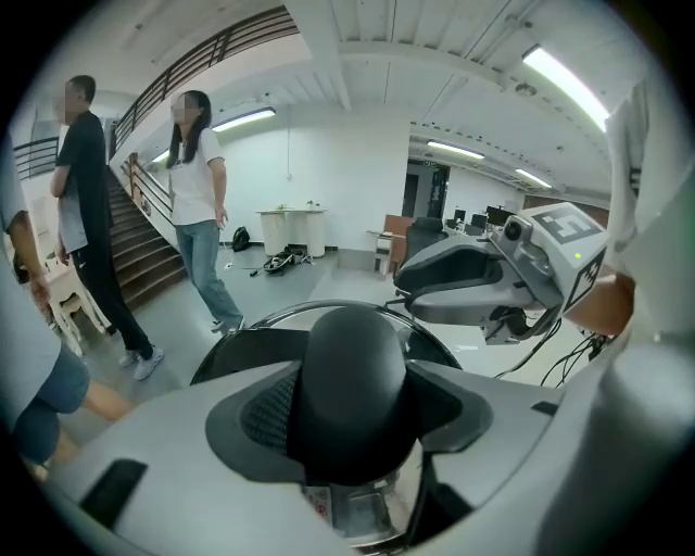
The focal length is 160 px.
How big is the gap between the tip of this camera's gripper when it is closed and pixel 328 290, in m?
2.101

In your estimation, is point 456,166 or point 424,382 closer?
point 424,382

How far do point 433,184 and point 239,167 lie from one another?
18.024ft

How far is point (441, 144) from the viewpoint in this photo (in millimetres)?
2303

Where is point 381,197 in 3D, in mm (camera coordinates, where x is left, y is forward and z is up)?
(-516, 2520, 1368)

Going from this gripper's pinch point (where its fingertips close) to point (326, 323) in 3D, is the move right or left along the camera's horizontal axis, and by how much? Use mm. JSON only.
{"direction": "left", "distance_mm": 25}

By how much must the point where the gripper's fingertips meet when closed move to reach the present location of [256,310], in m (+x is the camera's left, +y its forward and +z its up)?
(0.882, 1.290, -0.231)

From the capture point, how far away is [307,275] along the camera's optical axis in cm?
205.0

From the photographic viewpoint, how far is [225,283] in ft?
5.731

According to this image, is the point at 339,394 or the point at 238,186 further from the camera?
the point at 238,186

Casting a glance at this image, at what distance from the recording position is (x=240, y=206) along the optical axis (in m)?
2.750

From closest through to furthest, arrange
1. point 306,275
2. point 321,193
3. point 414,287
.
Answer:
point 414,287 < point 306,275 < point 321,193

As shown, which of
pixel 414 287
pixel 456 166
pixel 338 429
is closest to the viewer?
pixel 338 429

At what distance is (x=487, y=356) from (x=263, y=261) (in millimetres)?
3143

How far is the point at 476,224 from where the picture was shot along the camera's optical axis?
3.110 metres

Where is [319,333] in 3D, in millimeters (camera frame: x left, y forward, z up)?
(21, 110, -38)

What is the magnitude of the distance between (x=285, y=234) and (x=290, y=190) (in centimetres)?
78.0

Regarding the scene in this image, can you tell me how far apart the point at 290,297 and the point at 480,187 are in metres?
5.954

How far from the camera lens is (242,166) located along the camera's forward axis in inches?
94.75

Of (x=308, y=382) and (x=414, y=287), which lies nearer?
(x=308, y=382)

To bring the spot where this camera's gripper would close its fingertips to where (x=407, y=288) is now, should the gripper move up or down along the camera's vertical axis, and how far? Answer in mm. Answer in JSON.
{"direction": "up", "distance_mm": 45}

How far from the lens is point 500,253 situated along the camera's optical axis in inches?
5.03

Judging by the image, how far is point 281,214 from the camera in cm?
243.9

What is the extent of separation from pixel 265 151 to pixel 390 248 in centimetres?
278.4

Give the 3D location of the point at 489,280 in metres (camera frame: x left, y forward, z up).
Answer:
(-0.119, 0.116, -0.001)

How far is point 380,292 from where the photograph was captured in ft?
7.320

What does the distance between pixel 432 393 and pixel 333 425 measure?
2.24 inches
